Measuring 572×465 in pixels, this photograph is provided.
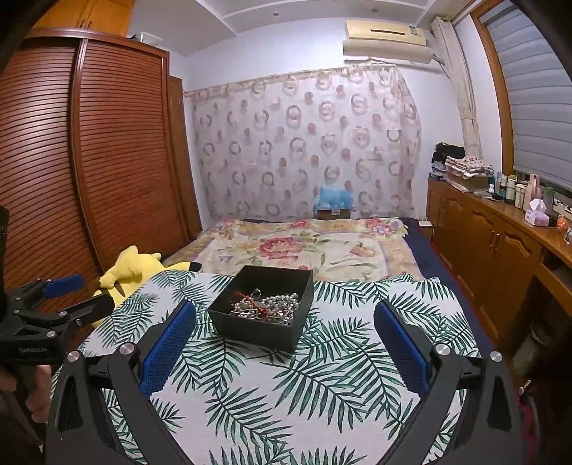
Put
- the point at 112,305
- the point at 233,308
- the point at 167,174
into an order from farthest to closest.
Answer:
the point at 167,174 → the point at 233,308 → the point at 112,305

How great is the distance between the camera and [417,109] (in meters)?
1.552

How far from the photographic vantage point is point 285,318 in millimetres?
302

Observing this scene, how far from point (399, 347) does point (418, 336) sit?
0.034 feet

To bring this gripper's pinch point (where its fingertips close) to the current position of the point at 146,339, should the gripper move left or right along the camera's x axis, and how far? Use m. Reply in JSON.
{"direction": "left", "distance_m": 0.059}

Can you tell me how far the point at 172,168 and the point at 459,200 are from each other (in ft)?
6.878

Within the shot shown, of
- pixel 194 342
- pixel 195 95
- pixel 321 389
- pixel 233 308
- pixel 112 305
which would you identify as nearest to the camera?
pixel 112 305

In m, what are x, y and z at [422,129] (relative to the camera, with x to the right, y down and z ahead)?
(1.343, -1.090, 1.638)

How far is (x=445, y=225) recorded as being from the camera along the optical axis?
1.534 meters

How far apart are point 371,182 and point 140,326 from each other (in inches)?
83.00

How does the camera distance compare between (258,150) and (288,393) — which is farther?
(258,150)

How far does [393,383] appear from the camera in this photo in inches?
8.02

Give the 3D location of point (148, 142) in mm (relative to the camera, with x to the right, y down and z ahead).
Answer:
(-815, -592, 1034)

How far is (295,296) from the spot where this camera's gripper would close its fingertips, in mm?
235

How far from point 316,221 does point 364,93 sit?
136.2cm

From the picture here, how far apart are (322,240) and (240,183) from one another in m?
1.335

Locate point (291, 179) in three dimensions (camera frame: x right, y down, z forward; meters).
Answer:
(0.068, -0.620, 2.137)

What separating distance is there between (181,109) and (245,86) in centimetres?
77.9

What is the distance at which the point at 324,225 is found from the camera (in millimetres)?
1476

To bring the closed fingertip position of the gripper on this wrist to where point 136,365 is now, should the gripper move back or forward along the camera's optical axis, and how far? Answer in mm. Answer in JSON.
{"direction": "back", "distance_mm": 70}

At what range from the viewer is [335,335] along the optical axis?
29.6 centimetres

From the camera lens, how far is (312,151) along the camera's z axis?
199.6 centimetres

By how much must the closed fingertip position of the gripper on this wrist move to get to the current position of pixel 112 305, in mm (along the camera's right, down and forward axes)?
(-139, 15, 2)

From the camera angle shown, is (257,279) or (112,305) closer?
(112,305)

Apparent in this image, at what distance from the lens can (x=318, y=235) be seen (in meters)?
1.351

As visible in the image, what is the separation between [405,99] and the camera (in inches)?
61.02

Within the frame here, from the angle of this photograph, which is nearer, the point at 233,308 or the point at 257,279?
the point at 233,308
